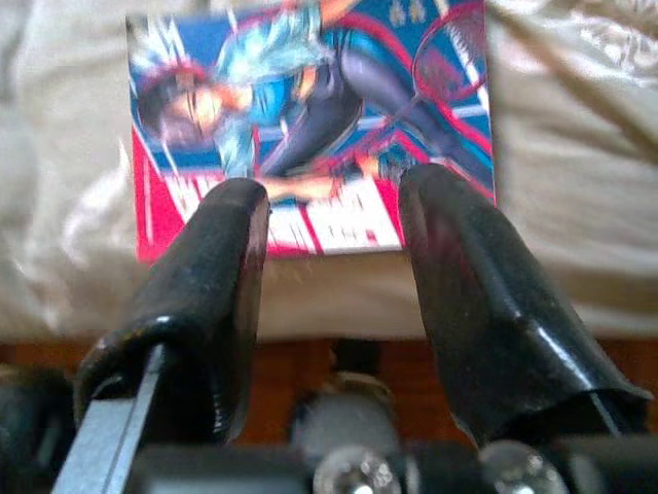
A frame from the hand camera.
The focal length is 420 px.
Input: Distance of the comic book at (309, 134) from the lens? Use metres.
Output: 0.24m
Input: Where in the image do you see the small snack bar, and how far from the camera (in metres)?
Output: not found
